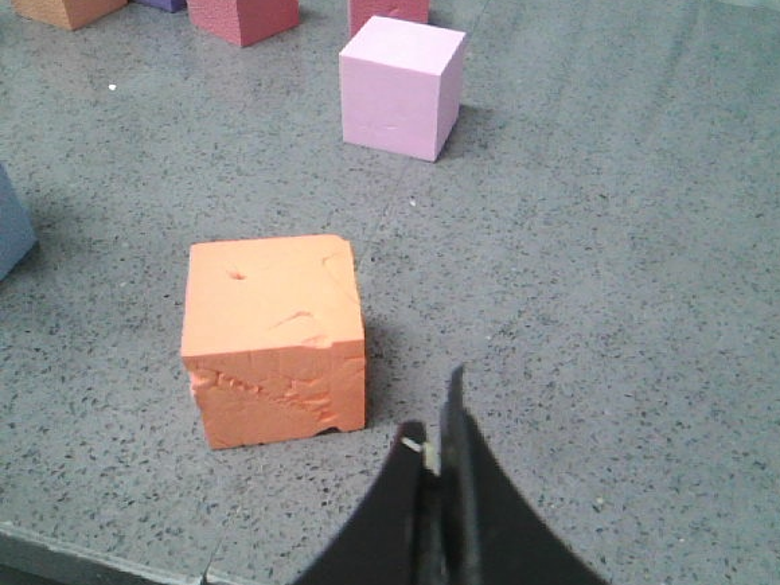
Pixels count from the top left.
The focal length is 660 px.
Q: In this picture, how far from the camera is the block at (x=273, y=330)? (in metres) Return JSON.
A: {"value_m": 0.238}
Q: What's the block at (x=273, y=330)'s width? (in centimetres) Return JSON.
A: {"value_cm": 6.2}
